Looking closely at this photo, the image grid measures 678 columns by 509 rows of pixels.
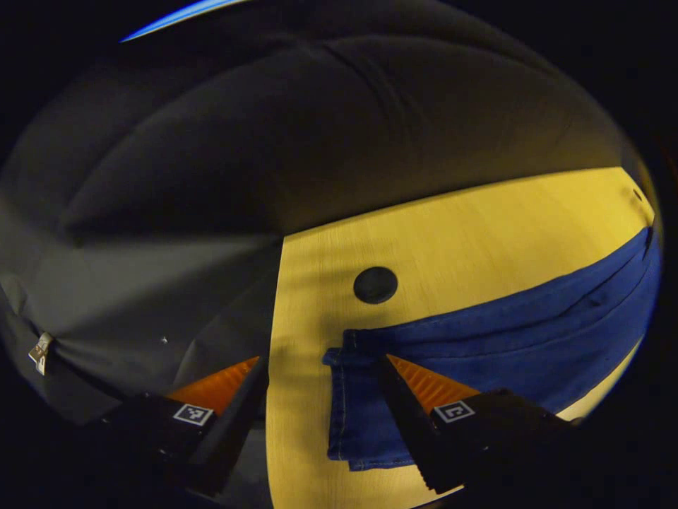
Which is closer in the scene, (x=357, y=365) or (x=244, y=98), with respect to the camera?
(x=244, y=98)

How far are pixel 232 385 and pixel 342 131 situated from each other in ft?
0.775

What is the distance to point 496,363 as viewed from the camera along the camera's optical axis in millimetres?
135

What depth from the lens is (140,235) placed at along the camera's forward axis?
0.213m

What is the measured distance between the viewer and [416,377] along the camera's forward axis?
0.108 meters

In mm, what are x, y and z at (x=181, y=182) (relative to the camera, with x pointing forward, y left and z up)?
(183, 163, 88)

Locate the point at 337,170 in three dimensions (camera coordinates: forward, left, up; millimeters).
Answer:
(231, 0, 104)

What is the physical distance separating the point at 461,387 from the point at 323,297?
192mm

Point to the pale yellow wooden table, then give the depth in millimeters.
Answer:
[491,226], 242 millimeters

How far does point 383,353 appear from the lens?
0.183 metres

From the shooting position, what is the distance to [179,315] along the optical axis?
28.1 centimetres

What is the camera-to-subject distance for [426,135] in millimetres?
191

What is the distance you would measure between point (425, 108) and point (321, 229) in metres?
0.234

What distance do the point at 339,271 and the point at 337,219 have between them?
9.6 cm

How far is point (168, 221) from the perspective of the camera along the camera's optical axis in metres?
0.226

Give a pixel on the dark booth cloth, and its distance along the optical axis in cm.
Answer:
(152, 297), 24.5 cm

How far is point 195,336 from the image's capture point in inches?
12.27

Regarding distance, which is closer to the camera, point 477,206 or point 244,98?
point 244,98

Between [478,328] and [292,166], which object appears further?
[292,166]

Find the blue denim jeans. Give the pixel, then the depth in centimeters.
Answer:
(505, 332), 15.1 centimeters
